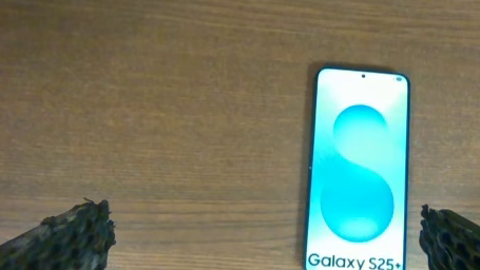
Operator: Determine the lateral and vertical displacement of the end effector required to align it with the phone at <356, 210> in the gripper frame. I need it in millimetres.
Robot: 62 right and 112 down
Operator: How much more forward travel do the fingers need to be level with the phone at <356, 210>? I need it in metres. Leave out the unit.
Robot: 0.125
